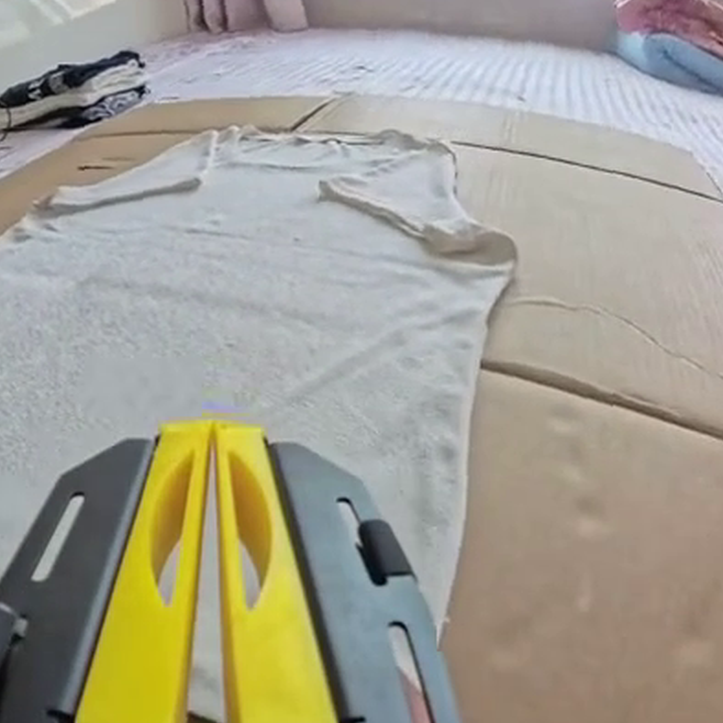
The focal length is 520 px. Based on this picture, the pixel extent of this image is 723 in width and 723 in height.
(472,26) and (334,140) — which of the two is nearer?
(334,140)

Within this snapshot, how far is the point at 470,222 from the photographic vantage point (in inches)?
25.78

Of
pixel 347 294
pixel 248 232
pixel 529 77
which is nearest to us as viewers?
pixel 347 294

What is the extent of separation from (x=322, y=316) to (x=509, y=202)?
433 mm

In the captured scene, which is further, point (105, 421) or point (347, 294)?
point (347, 294)

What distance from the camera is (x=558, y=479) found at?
395 millimetres

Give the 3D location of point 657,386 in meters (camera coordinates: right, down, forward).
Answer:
(0.295, 0.015, 0.485)

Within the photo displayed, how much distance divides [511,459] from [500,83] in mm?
1710

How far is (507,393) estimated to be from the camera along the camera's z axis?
1.527 feet

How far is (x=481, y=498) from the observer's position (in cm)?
37.9

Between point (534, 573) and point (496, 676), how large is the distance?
78mm

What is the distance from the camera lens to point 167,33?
2781mm

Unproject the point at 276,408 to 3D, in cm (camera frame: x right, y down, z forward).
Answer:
(-7.1, 3.9, 43.1)

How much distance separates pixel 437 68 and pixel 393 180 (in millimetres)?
1367

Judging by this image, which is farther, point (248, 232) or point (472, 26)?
point (472, 26)

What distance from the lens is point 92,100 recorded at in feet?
4.841

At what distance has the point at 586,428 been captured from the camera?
43.8cm

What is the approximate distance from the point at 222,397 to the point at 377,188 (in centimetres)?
49.2

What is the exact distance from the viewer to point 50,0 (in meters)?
1.923

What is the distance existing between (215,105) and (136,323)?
1.121 m

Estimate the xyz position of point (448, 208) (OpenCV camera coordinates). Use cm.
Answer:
(12.8, -21.3, 72.9)

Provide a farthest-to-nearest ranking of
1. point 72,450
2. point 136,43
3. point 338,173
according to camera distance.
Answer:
point 136,43 → point 338,173 → point 72,450

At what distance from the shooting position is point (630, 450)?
0.422 meters
